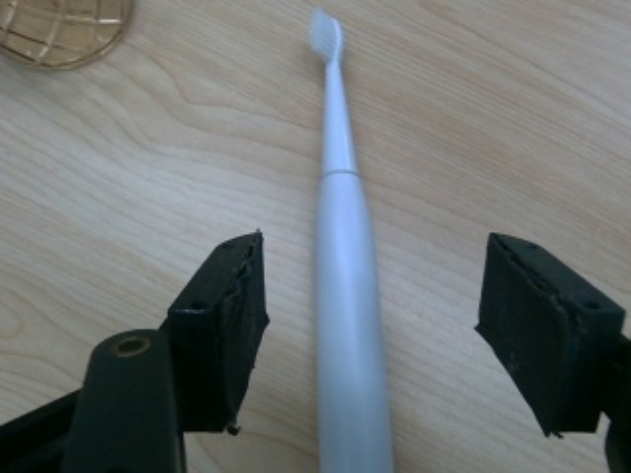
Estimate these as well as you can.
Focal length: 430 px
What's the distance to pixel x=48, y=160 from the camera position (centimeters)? 19.6 cm
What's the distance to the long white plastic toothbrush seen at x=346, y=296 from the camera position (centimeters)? 16.0 cm
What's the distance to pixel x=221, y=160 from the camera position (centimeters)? 19.4 cm
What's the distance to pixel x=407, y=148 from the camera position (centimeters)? 19.4 cm
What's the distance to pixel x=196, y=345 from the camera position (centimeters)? 7.1 cm
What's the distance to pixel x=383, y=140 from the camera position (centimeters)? 19.6 cm
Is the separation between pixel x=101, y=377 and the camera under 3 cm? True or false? false
